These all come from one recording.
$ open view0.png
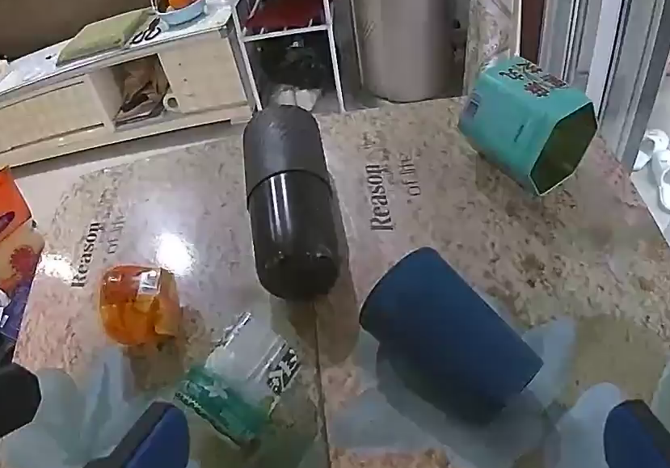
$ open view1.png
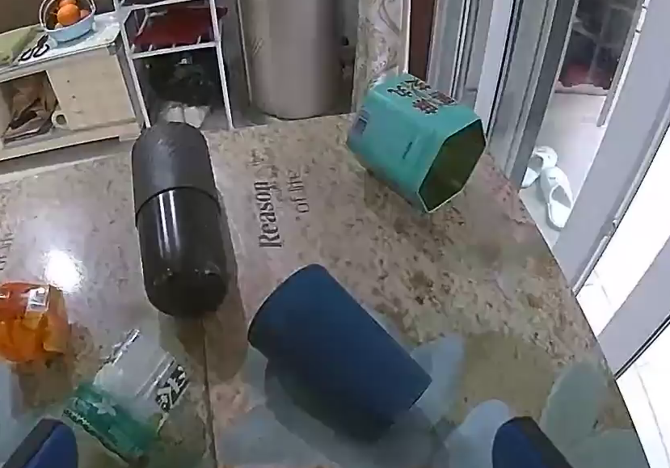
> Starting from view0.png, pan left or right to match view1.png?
Right
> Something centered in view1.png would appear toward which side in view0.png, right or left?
Right
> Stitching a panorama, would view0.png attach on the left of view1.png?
Yes
